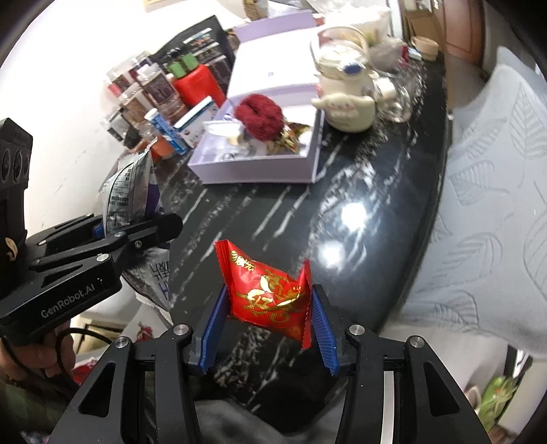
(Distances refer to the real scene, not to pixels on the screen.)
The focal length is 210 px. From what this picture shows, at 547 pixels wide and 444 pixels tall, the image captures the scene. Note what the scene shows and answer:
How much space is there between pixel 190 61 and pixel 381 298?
0.611 m

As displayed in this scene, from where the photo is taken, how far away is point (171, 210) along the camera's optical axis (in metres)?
0.408

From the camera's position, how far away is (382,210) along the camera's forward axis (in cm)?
26.3

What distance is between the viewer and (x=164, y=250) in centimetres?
13.8

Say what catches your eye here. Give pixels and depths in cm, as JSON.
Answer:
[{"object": "small red packet", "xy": [269, 293], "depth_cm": 10.1}]

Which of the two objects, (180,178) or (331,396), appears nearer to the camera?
(331,396)

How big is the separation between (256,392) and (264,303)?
8.44 inches

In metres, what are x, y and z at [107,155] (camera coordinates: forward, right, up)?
(0.486, -0.510, 0.245)

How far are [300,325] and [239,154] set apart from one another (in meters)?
0.355

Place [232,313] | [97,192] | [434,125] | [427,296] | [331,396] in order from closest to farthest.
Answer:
[232,313] → [331,396] → [427,296] → [434,125] → [97,192]

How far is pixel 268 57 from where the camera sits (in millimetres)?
380

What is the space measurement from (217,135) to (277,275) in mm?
356

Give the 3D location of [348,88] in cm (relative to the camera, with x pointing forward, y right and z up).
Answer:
(24.0, 11.7, 21.3)

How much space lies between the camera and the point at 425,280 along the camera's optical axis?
0.274 meters

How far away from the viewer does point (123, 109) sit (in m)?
0.376

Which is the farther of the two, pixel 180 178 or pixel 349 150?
pixel 180 178

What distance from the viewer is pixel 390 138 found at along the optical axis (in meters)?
0.302

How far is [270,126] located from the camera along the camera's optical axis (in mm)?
285
